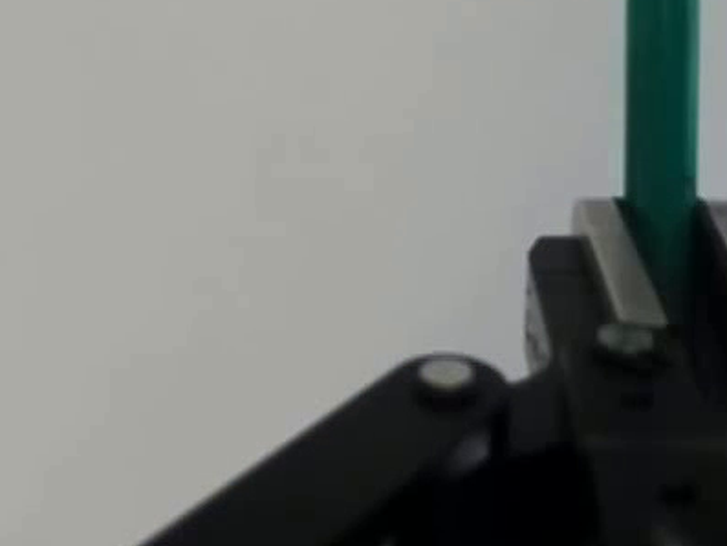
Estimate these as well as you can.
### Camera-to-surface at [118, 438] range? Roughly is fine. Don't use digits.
three hundred sixty-one millimetres

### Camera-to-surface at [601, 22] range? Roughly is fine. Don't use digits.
three hundred seventy-five millimetres

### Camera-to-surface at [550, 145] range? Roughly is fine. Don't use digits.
three hundred eighty-five millimetres

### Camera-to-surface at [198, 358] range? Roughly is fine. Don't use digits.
three hundred sixty-two millimetres

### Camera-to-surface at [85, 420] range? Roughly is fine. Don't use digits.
three hundred fifty-four millimetres

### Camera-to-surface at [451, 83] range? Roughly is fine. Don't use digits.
three hundred sixty-one millimetres

